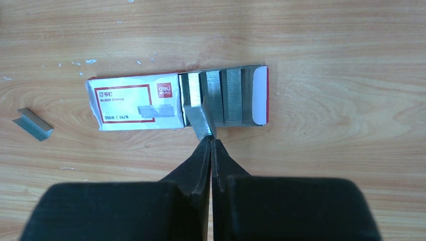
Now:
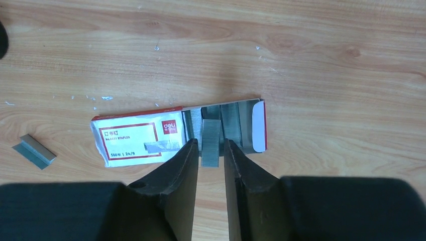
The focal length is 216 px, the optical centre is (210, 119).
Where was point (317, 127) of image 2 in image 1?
[317, 68]
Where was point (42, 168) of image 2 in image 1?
[41, 140]
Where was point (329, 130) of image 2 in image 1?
[332, 70]
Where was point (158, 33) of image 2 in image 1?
out of view
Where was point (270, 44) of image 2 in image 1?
out of view
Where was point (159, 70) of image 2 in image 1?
[136, 24]
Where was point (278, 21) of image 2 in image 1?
out of view
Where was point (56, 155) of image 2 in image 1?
[52, 127]
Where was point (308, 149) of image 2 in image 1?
[310, 97]
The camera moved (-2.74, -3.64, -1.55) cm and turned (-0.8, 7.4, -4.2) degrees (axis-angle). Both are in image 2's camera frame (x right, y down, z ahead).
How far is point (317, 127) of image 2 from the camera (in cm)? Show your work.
Match in image 1: (317, 68)
Lens distortion: small
Corrected for the turn = (317, 68) rotated by (0.8, -7.4, 4.2) degrees = (288, 74)
Disparity in y = 74 - 127 = -53 px
Pixels from centre = 74 - 119 = -45 px
Depth = (focal length * move down - pixels from centre * move ahead) / disparity = (216 * (-3.64) - (-45) * (-1.55)) / (-53) = (-786.24 - 69.75) / (-53) = -855.99 / (-53) = 16.2 cm
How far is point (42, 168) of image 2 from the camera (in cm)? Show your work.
Match in image 1: (41, 140)
Lens distortion: small
Corrected for the turn = (41, 140) rotated by (0.8, -7.4, 4.2) degrees = (-10, 124)
Disparity in x = -10 - 42 = -52 px
Pixels from centre = -10 - 210 = -220 px
Depth = (focal length * move right - pixels from centre * move ahead) / disparity = (216 * (-2.74) - (-220) * (-1.55)) / (-52) = (-591.84 - 341) / (-52) = -932.84 / (-52) = 17.9 cm
